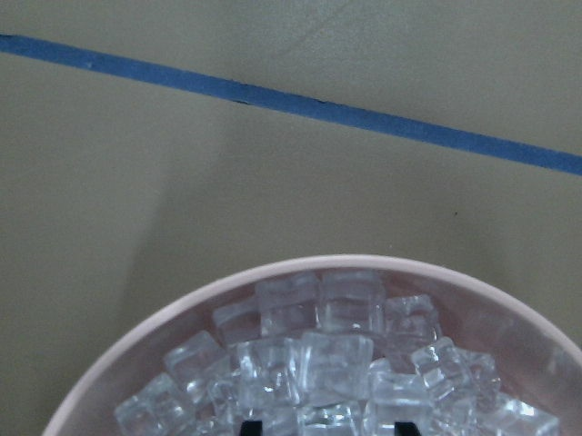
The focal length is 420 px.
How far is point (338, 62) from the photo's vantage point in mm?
217

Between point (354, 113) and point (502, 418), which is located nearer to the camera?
point (502, 418)

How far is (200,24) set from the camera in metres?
0.214

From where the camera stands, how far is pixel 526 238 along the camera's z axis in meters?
0.225

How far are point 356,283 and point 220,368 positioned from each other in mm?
67

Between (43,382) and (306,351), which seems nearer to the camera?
(306,351)

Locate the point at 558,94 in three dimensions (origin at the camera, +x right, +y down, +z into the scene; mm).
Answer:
(141, -65, 222)

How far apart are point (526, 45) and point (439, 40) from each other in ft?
0.152

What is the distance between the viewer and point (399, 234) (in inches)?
8.76

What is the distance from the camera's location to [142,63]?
0.213 meters

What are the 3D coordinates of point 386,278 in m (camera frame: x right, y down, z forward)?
(0.036, 0.024, 0.161)

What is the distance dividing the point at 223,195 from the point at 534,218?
16.6 cm

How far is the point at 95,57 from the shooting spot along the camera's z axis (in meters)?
0.212

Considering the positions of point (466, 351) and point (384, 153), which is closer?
point (466, 351)

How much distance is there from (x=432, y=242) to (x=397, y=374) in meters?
0.081

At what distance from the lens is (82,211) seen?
0.709ft

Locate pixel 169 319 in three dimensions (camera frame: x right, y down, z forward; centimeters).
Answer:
(-3.5, 3.0, 12.2)

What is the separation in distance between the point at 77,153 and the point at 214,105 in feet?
0.242

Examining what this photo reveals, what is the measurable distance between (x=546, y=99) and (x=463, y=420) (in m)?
0.167

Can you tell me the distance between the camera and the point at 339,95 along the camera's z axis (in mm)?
218

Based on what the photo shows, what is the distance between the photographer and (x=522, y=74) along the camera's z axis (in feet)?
0.724
